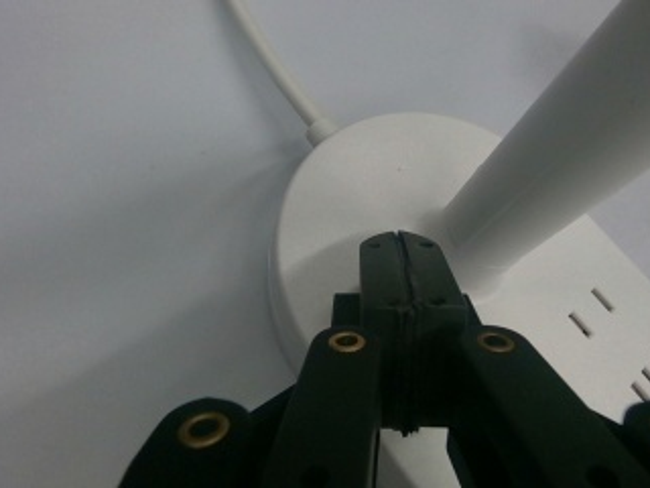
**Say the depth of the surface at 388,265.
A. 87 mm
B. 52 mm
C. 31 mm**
A

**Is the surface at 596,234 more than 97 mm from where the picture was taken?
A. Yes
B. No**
A

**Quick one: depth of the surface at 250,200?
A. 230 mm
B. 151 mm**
B

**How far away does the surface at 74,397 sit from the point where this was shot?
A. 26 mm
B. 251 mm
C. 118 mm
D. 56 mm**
C

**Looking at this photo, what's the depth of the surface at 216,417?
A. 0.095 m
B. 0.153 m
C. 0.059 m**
C

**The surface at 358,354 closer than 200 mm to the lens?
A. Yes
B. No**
A

